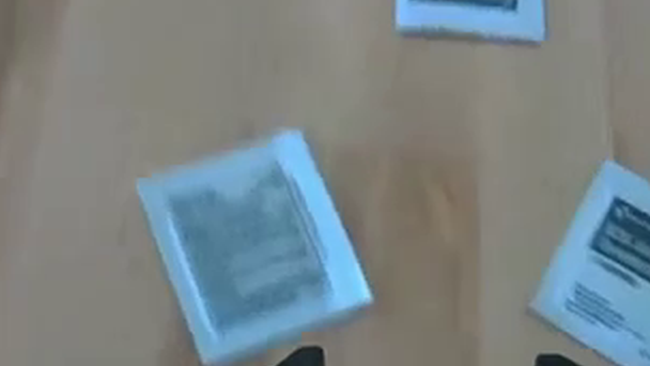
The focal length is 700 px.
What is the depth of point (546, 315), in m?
0.198
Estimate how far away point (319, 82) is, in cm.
21.4
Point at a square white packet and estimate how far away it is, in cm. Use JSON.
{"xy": [264, 266], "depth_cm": 19.3}
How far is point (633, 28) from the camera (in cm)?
23.2
